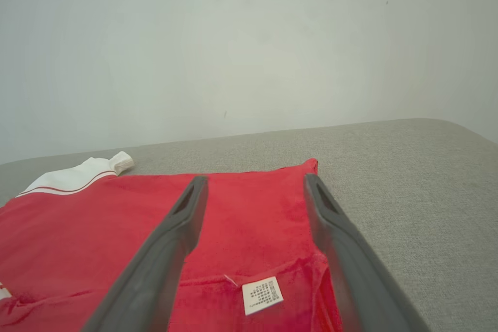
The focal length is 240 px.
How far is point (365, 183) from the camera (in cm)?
27.6
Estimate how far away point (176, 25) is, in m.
0.510
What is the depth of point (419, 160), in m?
0.308
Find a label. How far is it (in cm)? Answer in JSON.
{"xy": [263, 294], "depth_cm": 16.6}
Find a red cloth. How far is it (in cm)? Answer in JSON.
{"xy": [99, 235], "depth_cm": 23.9}
